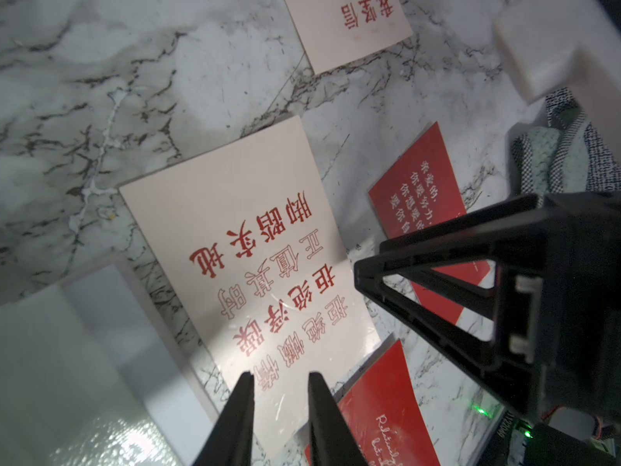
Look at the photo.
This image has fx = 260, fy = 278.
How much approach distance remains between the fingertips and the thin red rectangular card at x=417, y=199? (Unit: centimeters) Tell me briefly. Close to 11.7 centimetres.
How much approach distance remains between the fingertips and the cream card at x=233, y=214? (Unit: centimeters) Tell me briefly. Close to 5.1 centimetres.
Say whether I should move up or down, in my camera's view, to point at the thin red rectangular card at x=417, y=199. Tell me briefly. Up, in the image.
